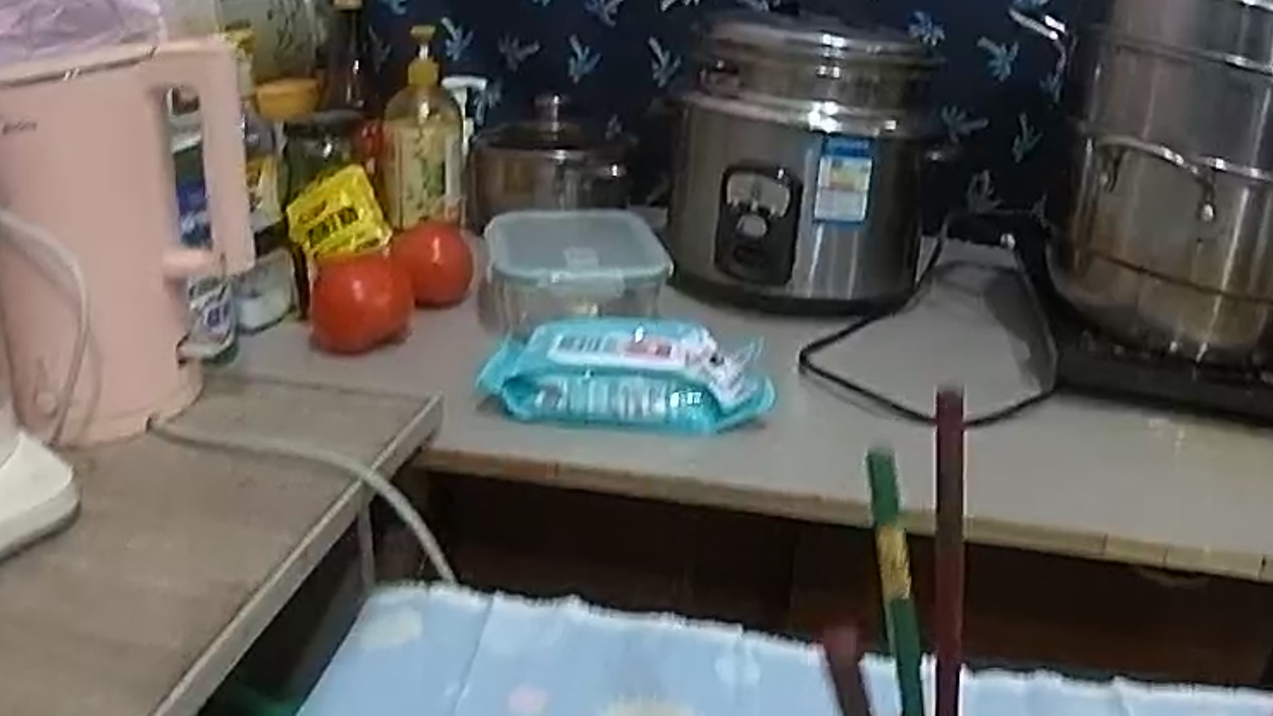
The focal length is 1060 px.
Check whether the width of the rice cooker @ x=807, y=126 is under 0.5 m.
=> Yes.
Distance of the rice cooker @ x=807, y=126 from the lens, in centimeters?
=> It's 84.6 cm away.
